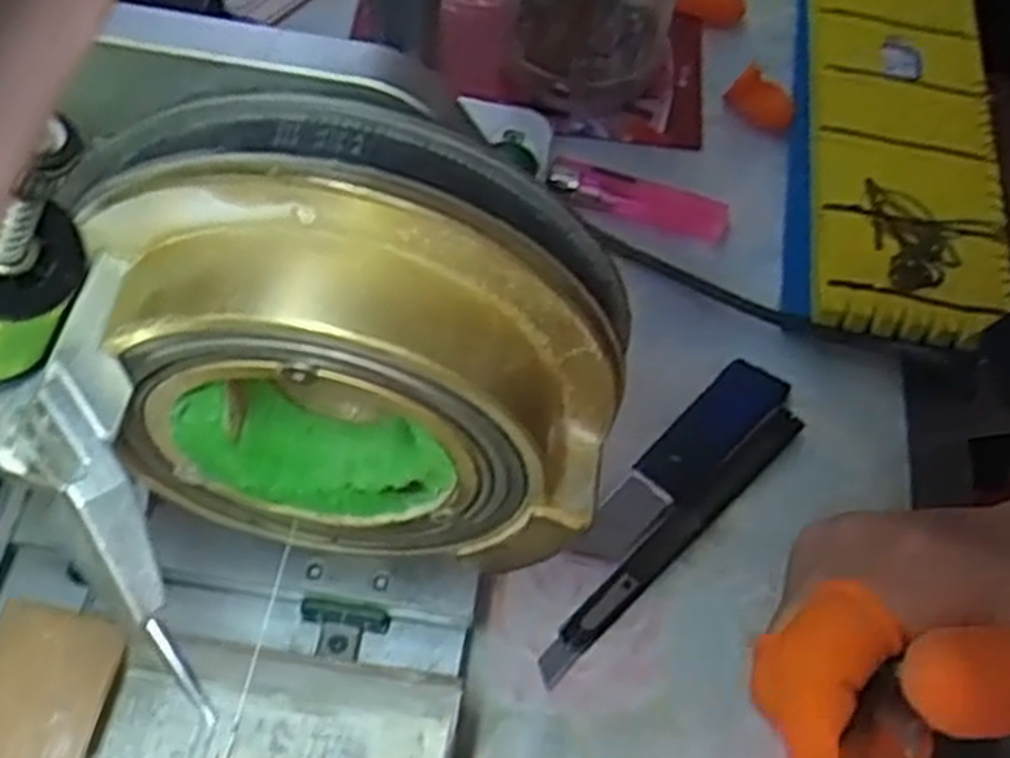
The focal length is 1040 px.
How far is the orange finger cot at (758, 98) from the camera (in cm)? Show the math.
Edge pixels: (734, 81), (789, 126)
Actual size parallel to the image plane ~ 3.3 cm
Size in pixels = sqrt((789 - 734)**2 + (126 - 81)**2) = 71 px
Distance from the camera = focal length * actual size / size in pixels = 1040 * 3.3 / 71 = 48.3 cm
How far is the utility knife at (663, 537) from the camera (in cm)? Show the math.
Edge pixels: (790, 413), (541, 671)
Actual size parallel to the image plane ~ 12.6 cm
Size in pixels = sqrt((790 - 541)**2 + (671 - 413)**2) = 359 px
Distance from the camera = focal length * actual size / size in pixels = 1040 * 12.6 / 359 = 36.5 cm
